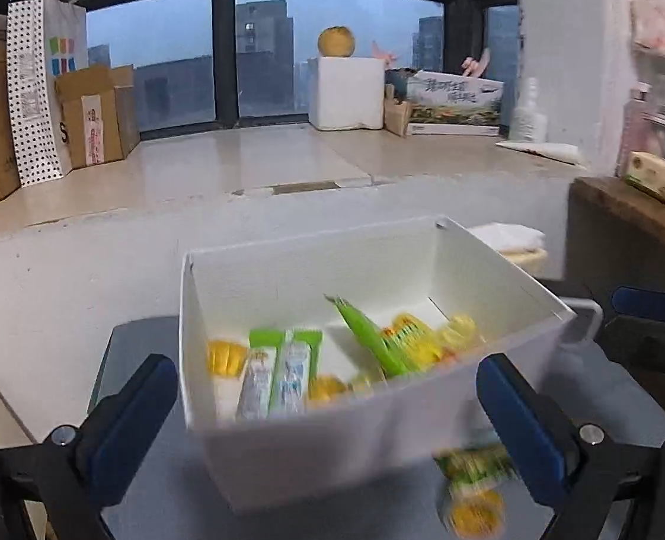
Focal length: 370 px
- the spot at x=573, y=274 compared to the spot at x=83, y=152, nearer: The spot at x=83, y=152
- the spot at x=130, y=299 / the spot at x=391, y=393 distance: 42.0 centimetres
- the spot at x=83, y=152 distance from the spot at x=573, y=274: 117.6 centimetres
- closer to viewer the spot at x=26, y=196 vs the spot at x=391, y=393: The spot at x=391, y=393
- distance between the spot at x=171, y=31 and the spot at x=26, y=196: 57.8 centimetres
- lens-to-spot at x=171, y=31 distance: 74.2 centimetres
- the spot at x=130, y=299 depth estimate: 46.4 centimetres
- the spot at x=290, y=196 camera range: 47.3 centimetres
